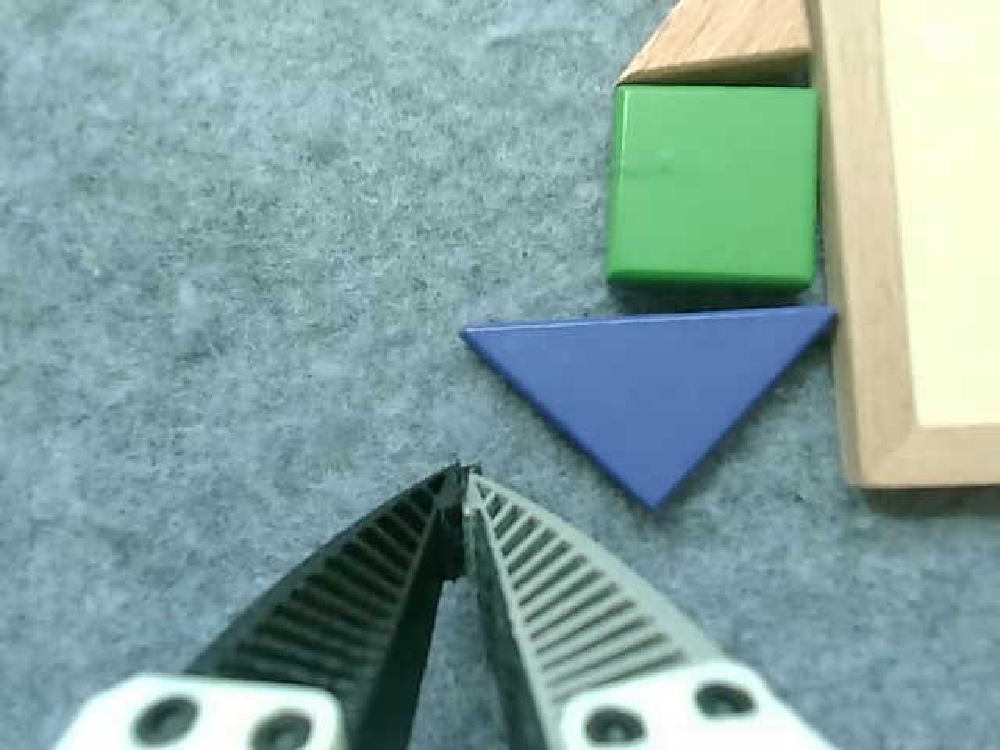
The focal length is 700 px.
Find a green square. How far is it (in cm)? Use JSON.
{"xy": [713, 185], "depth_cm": 11.7}
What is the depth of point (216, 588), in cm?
12.9
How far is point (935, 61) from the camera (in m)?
0.121
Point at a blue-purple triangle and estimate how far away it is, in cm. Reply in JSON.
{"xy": [657, 383], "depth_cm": 11.6}
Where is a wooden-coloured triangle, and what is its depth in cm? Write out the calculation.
Location: (732, 44)
Edges: (646, 42), (810, 38)
Span in pixels = √((810 - 646)² + (42 - 38)²) = 164 px
Actual span ≈ 2.7 cm
Distance = focal length × actual span / span in pixels = 700 × 2.7 / 164 = 11.5 cm
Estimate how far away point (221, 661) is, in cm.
8.2
